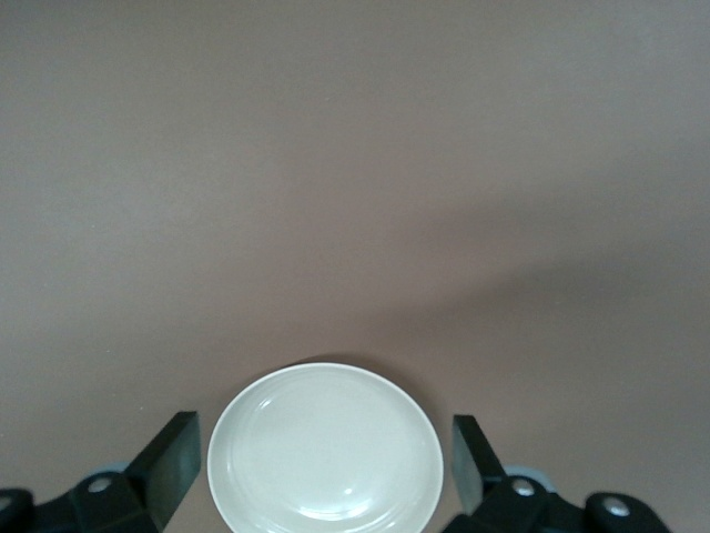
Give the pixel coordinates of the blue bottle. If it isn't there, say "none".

none

Depth reading at the beige plate located at [324, 450] in centimeters? If it isn't there, say "none".

37.7

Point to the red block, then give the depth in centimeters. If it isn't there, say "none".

none

